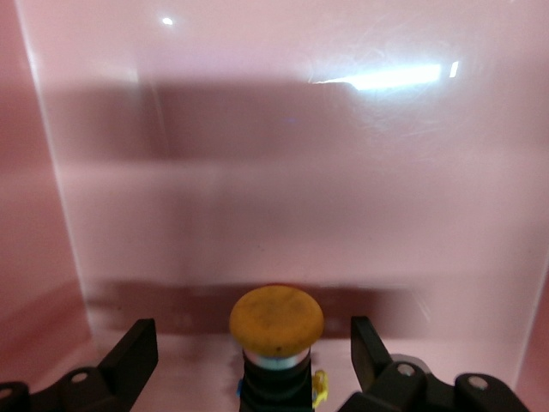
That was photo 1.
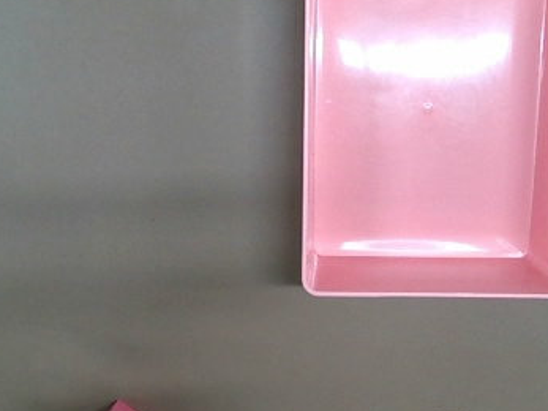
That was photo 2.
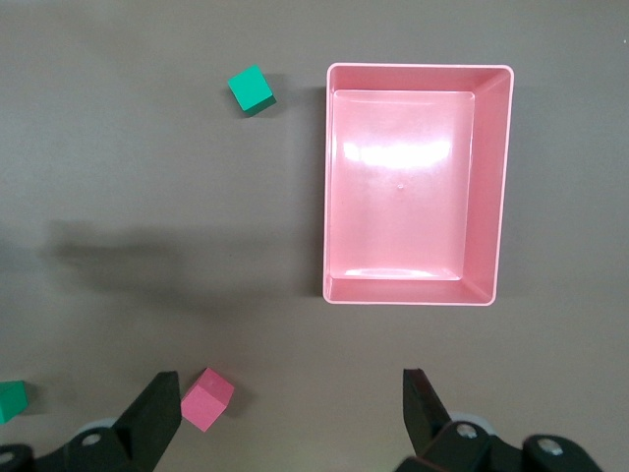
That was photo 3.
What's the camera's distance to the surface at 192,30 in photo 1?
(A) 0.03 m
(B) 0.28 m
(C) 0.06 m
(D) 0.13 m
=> D
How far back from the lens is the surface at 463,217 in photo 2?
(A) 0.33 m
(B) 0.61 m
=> B
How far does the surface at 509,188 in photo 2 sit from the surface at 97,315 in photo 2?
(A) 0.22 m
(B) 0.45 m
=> B
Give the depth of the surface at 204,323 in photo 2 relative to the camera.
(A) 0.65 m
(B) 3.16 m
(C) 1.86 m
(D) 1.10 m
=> A
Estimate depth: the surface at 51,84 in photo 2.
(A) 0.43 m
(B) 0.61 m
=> B
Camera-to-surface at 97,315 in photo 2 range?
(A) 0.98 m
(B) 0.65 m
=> B
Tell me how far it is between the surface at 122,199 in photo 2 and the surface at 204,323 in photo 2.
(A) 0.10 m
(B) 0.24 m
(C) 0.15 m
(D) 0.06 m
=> C
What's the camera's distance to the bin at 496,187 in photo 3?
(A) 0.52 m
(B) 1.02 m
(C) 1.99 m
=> A
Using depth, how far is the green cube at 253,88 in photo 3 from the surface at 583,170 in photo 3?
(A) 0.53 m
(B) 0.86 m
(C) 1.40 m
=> A
